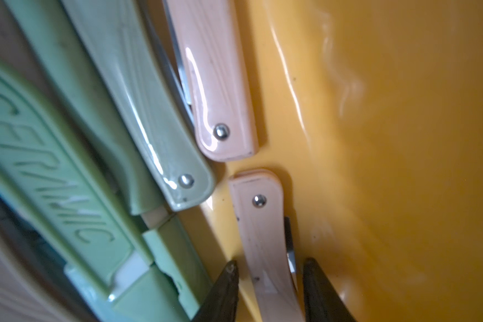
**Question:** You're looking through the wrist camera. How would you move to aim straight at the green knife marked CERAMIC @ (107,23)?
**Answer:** 4.6 cm to the left / 9.8 cm up

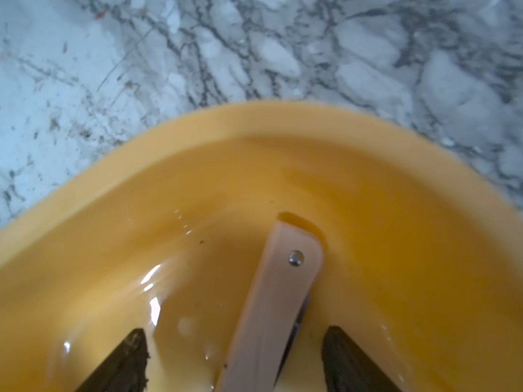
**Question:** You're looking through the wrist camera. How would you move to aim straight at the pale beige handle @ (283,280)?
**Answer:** 2.2 cm to the right / 1.8 cm up

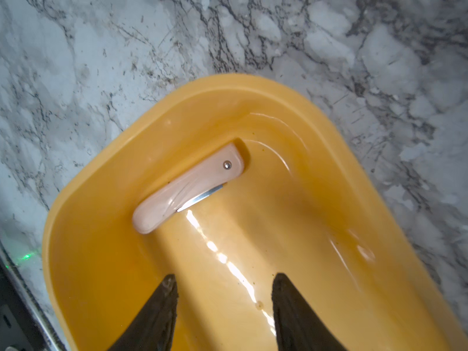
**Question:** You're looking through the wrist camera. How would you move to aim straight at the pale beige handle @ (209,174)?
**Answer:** 0.8 cm to the left / 2.6 cm up

